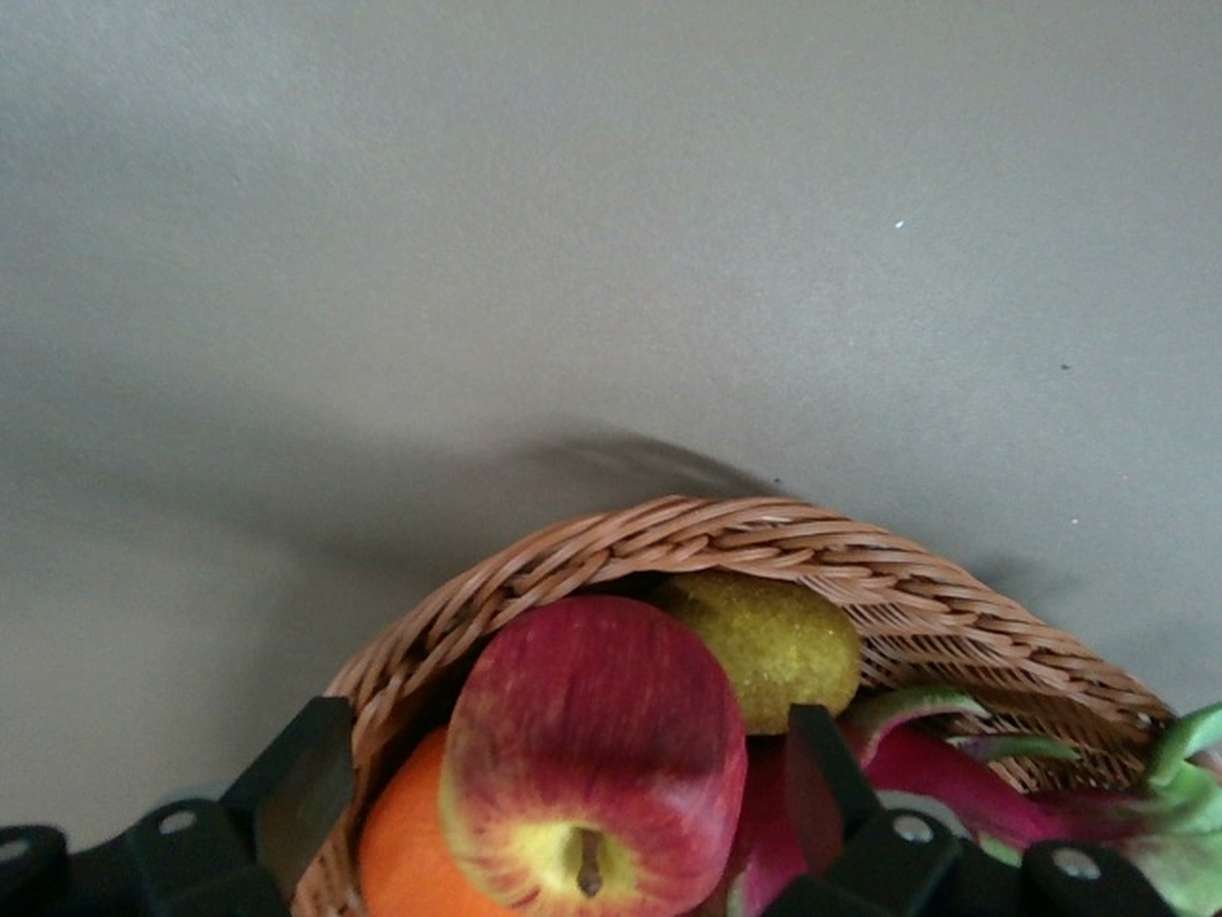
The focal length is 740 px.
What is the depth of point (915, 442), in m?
0.261
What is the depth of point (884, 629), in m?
0.229
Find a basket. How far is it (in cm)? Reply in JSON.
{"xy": [930, 621], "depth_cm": 21.7}
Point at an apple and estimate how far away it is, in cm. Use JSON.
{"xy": [596, 763], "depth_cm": 14.5}
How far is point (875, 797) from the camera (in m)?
0.117
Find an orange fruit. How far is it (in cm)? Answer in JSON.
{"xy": [409, 874], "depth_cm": 19.0}
